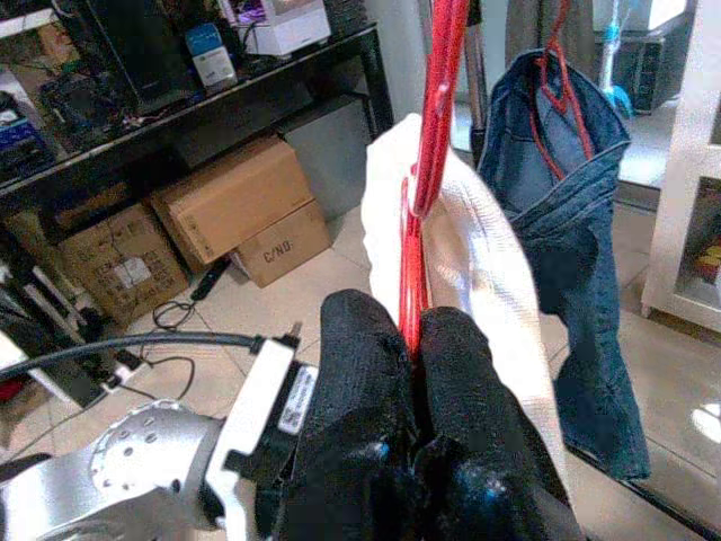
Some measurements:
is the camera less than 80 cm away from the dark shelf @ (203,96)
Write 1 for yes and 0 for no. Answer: 0
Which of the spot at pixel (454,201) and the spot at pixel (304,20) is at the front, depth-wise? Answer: spot at pixel (454,201)
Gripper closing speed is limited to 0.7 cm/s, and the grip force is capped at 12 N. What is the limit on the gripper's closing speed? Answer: 0.7 cm/s
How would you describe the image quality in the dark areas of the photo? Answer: Grainy and noisy
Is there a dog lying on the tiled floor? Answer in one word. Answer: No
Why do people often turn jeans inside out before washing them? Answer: Turning them inside out helps keep the outer colour from fading.
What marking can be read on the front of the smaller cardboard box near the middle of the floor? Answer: C/NO.
